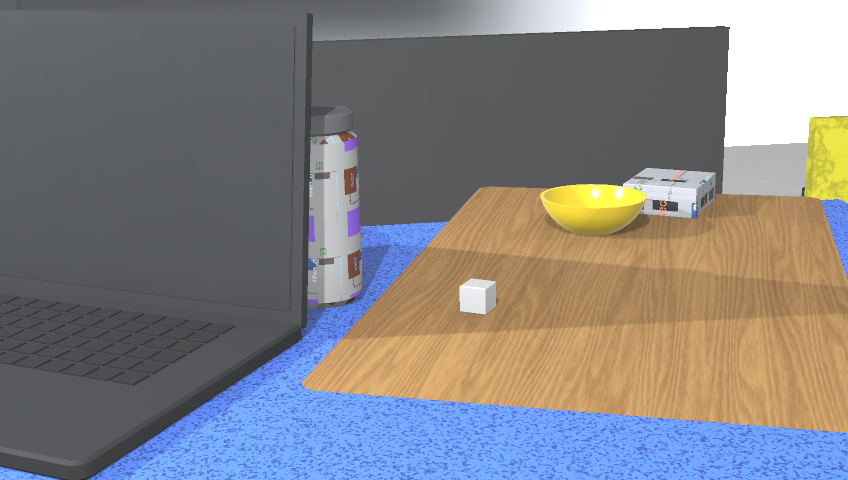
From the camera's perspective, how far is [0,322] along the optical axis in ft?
2.63

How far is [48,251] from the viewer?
868mm

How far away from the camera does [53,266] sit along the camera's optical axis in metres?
0.87

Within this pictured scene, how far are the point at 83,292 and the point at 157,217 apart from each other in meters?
0.09

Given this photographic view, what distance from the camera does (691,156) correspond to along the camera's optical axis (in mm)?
1458

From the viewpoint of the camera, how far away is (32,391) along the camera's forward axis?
26.84 inches

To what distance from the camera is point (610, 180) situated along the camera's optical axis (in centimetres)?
145.1

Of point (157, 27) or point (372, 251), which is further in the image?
point (372, 251)

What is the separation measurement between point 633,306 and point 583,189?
0.877 feet

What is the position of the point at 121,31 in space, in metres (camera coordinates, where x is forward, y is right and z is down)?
(0.818, -0.215, -0.148)

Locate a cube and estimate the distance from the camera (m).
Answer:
[477, 296], 0.830 m

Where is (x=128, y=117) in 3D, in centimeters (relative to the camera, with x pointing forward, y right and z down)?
(82.4, -21.2, -8.8)

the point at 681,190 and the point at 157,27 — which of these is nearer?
the point at 157,27

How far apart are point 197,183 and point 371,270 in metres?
0.19

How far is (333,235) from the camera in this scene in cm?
83.8

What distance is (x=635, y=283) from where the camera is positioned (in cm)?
89.6

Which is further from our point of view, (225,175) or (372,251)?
(372,251)

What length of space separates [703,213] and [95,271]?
1.882 ft
